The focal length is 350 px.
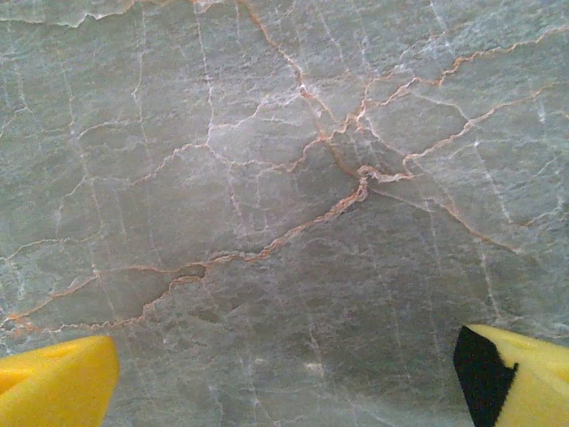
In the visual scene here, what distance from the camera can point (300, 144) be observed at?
98 mm

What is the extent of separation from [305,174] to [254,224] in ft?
0.07

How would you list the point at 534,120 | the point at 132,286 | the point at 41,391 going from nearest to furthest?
the point at 41,391 < the point at 534,120 < the point at 132,286

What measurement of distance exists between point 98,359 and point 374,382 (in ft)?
0.25

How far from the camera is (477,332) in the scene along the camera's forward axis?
0.08 m

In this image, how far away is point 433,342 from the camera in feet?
0.32

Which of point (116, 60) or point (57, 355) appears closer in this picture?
point (57, 355)

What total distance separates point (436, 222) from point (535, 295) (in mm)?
32

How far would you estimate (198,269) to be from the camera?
106 millimetres

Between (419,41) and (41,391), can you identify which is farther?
(419,41)

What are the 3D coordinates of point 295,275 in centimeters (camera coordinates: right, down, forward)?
(0.4, 1.8, 10.2)

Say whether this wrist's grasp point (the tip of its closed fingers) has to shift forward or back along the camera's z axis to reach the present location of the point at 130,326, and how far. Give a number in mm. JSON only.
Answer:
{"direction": "forward", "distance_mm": 18}

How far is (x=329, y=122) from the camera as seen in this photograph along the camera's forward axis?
0.315 ft

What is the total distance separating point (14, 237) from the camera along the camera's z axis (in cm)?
11.6

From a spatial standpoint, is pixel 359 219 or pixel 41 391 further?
pixel 359 219

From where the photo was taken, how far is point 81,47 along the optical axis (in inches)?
4.17

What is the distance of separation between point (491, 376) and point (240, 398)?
2.76 inches

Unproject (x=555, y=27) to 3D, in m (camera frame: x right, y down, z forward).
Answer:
(0.068, -0.046, 0.085)

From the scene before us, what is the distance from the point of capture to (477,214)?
9.2cm

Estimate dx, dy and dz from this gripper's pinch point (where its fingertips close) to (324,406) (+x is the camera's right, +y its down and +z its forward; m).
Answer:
(0.012, 0.023, 0.010)

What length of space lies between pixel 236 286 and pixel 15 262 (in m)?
0.08

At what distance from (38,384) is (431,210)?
0.10 meters

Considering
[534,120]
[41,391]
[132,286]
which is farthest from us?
[132,286]

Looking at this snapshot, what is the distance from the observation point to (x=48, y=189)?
0.11 m

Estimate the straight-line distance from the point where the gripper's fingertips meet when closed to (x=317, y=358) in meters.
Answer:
0.02

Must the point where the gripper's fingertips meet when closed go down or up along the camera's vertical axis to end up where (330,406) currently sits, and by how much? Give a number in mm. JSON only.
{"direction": "down", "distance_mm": 23}

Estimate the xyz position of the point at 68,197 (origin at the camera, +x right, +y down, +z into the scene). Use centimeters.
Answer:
(-6.8, -0.6, 11.1)
